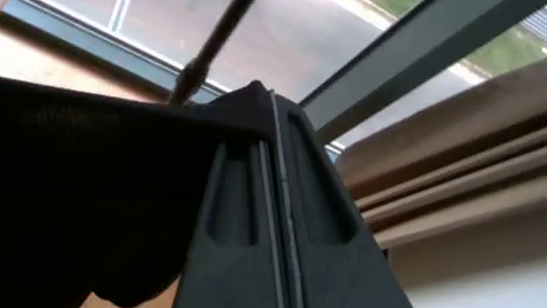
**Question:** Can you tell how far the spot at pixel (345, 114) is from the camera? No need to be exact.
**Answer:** Approx. 112 cm

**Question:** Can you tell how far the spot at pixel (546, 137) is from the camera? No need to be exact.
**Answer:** Approx. 91 cm

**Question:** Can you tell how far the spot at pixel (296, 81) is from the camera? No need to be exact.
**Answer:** Approx. 127 cm

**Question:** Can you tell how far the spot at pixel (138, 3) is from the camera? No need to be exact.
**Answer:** Approx. 110 cm

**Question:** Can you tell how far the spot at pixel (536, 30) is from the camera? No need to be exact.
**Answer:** Approx. 91 cm

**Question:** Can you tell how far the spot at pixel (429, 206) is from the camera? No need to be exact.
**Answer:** Approx. 116 cm

